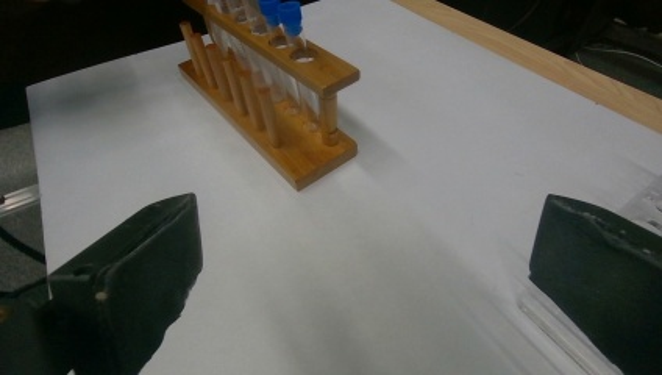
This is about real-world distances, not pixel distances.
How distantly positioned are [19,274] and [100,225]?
0.96 meters

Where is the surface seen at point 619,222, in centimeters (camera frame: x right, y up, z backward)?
(5.9, -0.7, -6.9)

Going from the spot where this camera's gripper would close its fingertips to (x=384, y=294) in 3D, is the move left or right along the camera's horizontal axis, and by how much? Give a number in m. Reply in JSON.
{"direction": "right", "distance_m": 0.027}

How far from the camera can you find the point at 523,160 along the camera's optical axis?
0.30 meters

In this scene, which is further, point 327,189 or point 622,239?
point 327,189

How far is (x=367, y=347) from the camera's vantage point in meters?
0.20

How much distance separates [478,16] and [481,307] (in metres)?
1.50

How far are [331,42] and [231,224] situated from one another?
0.974 ft

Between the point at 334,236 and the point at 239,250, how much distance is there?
71 millimetres

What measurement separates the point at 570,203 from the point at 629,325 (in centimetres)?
2.5

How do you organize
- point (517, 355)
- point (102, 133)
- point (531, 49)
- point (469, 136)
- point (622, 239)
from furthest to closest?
point (531, 49)
point (102, 133)
point (469, 136)
point (517, 355)
point (622, 239)

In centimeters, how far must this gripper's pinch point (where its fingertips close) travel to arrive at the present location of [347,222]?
15.2

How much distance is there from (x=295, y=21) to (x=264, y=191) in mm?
133

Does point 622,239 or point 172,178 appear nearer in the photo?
point 622,239

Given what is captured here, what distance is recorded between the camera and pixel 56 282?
0.05 metres

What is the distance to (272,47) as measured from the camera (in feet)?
0.89

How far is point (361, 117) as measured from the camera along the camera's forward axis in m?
0.35

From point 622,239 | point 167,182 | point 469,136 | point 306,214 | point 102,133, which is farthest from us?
point 102,133

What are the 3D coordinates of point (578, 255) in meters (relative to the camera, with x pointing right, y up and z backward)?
(0.053, -0.015, -0.072)

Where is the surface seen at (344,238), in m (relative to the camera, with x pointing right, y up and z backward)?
(0.010, -0.038, -0.254)

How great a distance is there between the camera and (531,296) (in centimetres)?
21.7

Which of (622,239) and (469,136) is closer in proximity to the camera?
(622,239)

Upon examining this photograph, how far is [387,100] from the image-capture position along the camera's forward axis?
362 mm

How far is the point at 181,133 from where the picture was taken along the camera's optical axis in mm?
339

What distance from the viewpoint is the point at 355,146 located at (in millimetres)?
299

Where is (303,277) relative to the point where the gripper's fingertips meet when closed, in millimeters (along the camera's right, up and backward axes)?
(-27, -56, -122)

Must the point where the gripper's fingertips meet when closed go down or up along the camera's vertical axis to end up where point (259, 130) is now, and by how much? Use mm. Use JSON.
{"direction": "up", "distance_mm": 58}
